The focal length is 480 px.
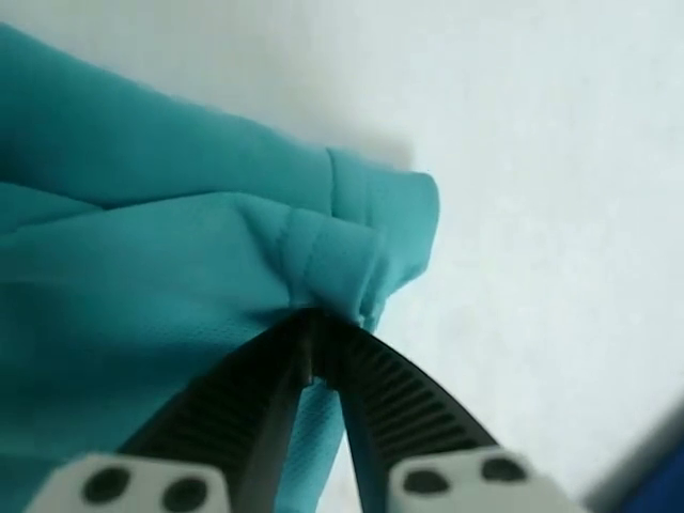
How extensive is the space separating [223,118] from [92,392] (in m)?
0.084

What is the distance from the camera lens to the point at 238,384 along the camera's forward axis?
10.0 cm

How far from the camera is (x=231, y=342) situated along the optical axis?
13.0 cm

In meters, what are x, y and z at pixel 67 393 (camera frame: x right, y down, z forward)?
(-0.078, 0.038, 0.133)

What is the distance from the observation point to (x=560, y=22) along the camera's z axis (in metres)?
0.107

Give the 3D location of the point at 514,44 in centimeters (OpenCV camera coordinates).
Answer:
(3.6, -4.8, 10.9)

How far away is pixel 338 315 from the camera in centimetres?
12.5

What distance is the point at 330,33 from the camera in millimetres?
108

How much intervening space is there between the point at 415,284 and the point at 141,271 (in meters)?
0.070

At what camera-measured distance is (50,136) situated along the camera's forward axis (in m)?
0.110

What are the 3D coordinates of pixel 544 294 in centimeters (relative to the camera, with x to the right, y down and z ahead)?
(5.1, 1.0, 12.9)

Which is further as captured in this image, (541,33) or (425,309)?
(425,309)

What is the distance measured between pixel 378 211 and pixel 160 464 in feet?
0.226

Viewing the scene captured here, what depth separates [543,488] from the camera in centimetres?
7.1

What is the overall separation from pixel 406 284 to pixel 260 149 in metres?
0.051

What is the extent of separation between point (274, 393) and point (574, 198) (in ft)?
0.281

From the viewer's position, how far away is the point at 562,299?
12.9cm

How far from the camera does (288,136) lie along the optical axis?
0.114 meters

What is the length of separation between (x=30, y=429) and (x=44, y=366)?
22mm
